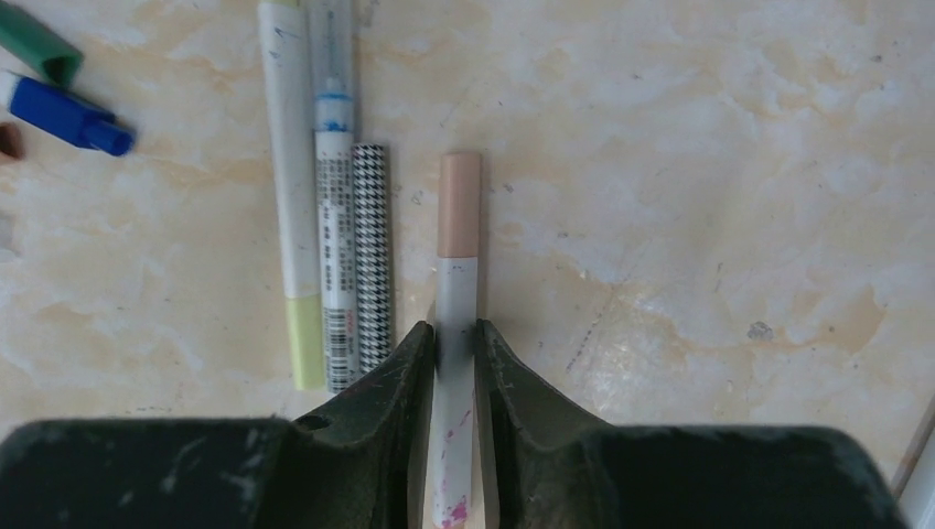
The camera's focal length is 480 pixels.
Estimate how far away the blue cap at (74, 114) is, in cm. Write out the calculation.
True span ≈ 1.4 cm
Opposite edges: (64, 139), (82, 99)
Span in the image = √((82 − 64)² + (139 − 99)²) = 44 px
Depth = focal length × true span ÷ span in the image = 480 × 1.4 ÷ 44 = 15.3 cm
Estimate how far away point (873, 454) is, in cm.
14.6
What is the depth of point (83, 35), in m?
0.15
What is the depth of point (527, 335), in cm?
15.2
